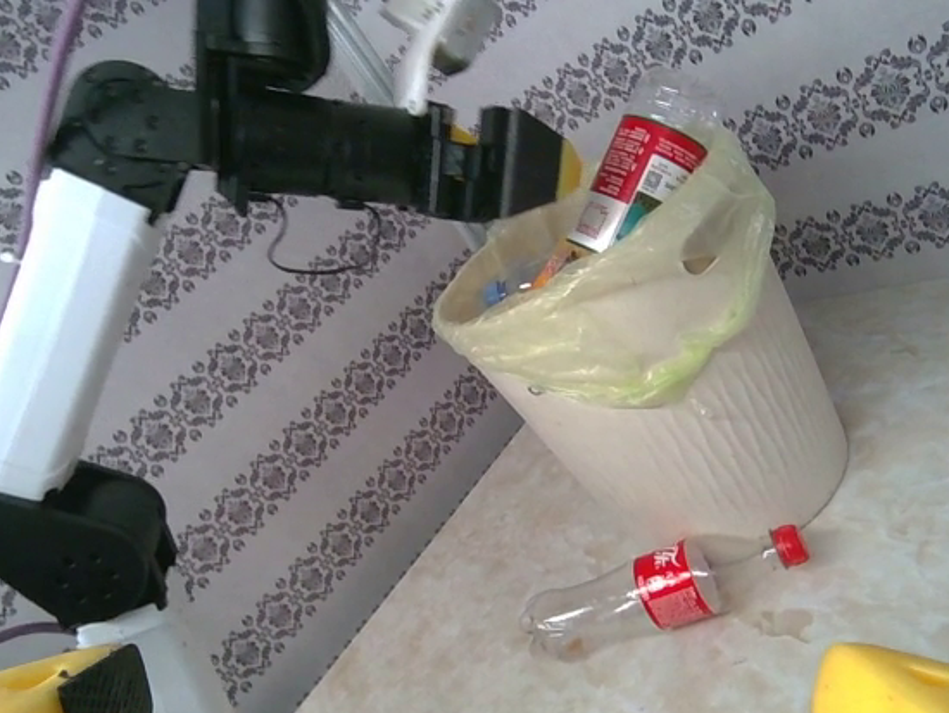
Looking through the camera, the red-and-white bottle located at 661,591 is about 53 cm away.
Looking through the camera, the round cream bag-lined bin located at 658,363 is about 46 cm away.
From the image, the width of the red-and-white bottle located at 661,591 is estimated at 6 cm.
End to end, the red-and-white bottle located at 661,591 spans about 24 cm.
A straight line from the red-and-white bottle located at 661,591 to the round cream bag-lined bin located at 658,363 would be 18 cm long.
